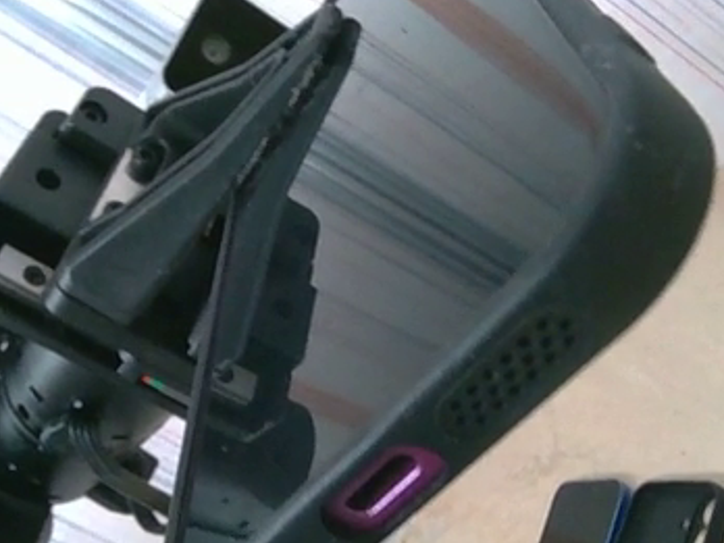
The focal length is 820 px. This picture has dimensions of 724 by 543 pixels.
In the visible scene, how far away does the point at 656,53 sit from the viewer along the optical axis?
1.948ft

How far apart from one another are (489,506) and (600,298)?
0.635 meters

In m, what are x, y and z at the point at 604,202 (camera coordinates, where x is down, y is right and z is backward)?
(-0.005, 0.019, -0.068)

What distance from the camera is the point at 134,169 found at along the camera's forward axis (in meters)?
0.204

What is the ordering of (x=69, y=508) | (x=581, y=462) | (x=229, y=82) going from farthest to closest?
1. (x=69, y=508)
2. (x=581, y=462)
3. (x=229, y=82)

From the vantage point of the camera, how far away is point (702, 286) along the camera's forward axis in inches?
23.36

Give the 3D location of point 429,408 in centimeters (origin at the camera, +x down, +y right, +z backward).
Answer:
(1.3, 0.6, -7.6)

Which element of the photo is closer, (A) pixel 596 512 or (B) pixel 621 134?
(B) pixel 621 134

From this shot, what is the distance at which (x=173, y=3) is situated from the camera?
0.784 m

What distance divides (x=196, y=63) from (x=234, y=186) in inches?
3.57

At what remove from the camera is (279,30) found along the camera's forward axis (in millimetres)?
259

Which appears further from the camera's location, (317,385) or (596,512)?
(596,512)

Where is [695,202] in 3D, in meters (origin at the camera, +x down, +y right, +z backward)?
(-0.005, 0.027, -0.070)

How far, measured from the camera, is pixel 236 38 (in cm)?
25.4

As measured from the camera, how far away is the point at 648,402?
1.876 feet

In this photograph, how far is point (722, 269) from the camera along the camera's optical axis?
58.6 cm

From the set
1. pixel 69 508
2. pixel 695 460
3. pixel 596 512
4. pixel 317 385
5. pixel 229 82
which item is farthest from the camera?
pixel 69 508

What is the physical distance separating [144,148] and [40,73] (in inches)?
26.90

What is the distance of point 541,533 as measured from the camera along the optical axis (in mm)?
571

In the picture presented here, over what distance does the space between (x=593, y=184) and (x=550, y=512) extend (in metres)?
0.550

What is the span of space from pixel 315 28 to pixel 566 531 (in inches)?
18.36

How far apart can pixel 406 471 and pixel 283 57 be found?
0.113m

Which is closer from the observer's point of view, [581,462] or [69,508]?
[581,462]
